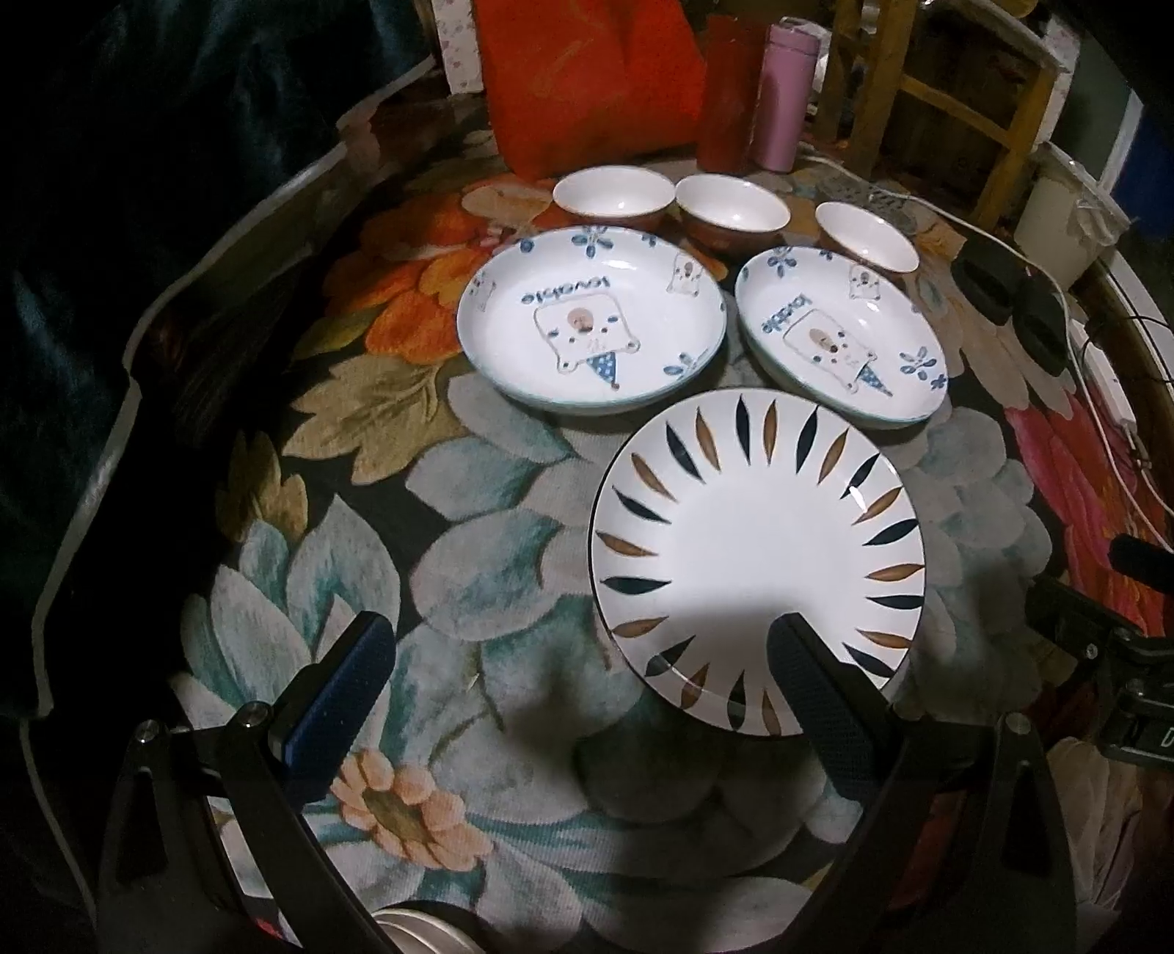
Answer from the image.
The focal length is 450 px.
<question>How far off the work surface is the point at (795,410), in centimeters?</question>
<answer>2.7cm</answer>
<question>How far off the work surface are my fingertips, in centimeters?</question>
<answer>10.9cm</answer>
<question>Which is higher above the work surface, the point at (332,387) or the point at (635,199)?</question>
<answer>the point at (635,199)</answer>
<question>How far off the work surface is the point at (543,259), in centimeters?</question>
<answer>2.9cm</answer>
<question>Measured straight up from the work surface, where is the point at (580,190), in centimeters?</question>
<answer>4.4cm</answer>
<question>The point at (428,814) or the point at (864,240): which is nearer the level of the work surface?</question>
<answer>the point at (428,814)</answer>
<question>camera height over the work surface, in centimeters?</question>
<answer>24.1cm</answer>
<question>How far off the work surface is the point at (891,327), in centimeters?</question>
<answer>2.1cm</answer>
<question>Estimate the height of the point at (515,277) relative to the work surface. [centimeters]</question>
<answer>2.4cm</answer>
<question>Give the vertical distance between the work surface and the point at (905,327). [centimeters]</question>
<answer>2.9cm</answer>
